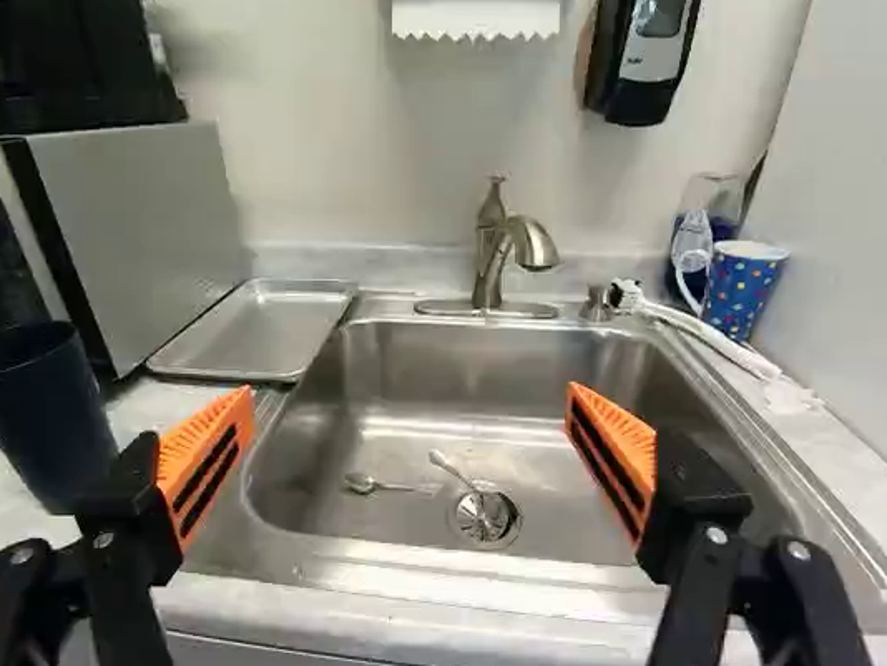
1. From where the camera stands, is the shallow metal tray or the microwave seen at (105, 230) closer?
The microwave
2. Between the microwave seen at (105, 230) and the spotted blue cup seen at (744, 271), how far is it?
Around 33.5 inches
3. What's the biggest dimension of the spotted blue cup?
Around 5.4 inches
4. I'd like the distance from the camera to the spotted blue cup.
Around 22.1 inches
